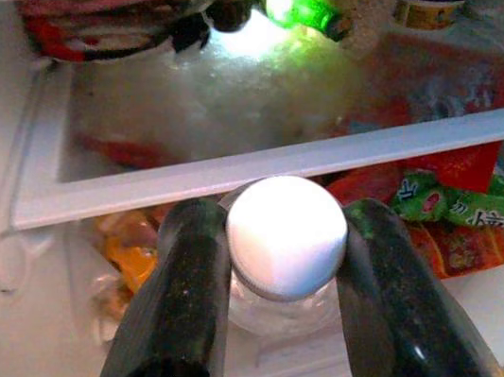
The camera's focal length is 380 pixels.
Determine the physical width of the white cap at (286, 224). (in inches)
1.1 in.
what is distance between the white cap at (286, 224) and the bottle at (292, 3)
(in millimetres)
474 mm.
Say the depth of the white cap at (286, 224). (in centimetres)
8.9 cm.
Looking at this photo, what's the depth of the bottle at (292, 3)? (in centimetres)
48.8 cm.
